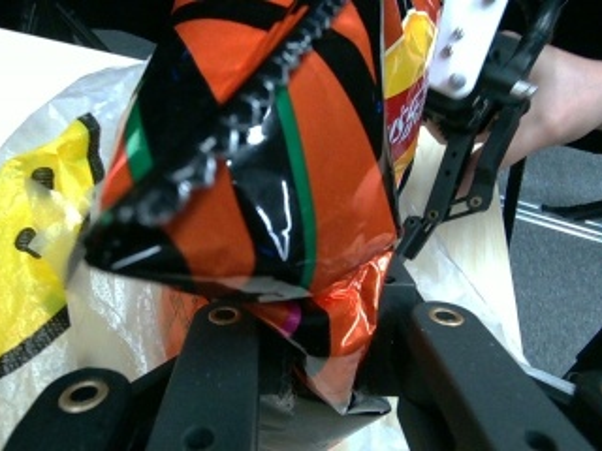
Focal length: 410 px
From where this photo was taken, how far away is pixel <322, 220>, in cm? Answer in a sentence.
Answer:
Seen from the camera, pixel <322, 220> lies at a depth of 5.7 cm.
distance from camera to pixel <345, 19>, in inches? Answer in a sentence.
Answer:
Looking through the camera, pixel <345, 19> is about 2.2 in away.
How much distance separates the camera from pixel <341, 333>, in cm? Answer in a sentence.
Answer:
In this image, the depth of pixel <341, 333> is roughly 6.9 cm.
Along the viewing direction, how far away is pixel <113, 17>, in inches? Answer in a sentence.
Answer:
The camera is separated from pixel <113, 17> by 54.7 in.
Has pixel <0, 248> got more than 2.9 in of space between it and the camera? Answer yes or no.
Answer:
Yes.
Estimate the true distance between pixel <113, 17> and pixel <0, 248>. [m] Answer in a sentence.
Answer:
Taking depth into account, pixel <113, 17> and pixel <0, 248> are 1.582 m apart.
